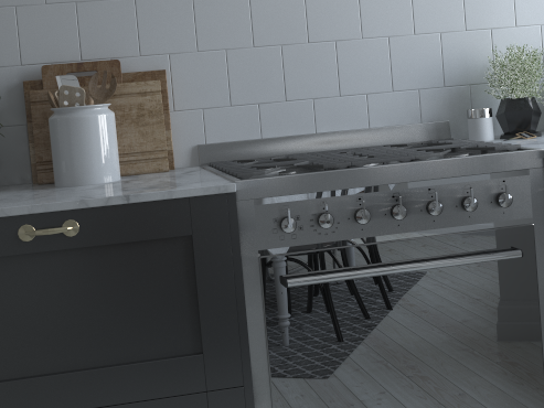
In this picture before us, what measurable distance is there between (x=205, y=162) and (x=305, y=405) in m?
0.82

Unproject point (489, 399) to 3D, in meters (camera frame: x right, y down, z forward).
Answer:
(0.54, 0.48, 2.45)

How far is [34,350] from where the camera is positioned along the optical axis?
2.21m

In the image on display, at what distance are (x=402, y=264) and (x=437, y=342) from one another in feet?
0.71

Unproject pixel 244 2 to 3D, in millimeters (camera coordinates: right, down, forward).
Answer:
(-81, -591, 2838)

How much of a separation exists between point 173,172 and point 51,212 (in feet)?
1.92

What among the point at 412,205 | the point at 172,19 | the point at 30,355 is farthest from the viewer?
the point at 172,19

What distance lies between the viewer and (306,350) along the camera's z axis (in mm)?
2340

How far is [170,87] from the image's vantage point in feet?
9.25

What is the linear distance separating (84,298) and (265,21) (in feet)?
3.48

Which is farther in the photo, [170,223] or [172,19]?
[172,19]

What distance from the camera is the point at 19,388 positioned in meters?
2.20

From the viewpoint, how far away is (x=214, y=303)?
228cm

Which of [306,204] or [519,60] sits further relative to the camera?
[519,60]

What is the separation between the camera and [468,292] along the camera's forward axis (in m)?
2.41

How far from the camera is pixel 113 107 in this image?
8.89ft

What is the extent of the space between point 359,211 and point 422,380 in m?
0.45

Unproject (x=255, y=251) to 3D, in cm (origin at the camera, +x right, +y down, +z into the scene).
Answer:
(-4, 11, 230)

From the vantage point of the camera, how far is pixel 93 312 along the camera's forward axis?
87.9 inches

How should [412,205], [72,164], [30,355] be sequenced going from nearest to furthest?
[30,355]
[412,205]
[72,164]

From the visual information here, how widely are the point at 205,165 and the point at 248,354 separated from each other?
0.69 metres

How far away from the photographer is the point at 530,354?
96.9 inches

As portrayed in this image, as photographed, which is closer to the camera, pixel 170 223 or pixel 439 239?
pixel 170 223
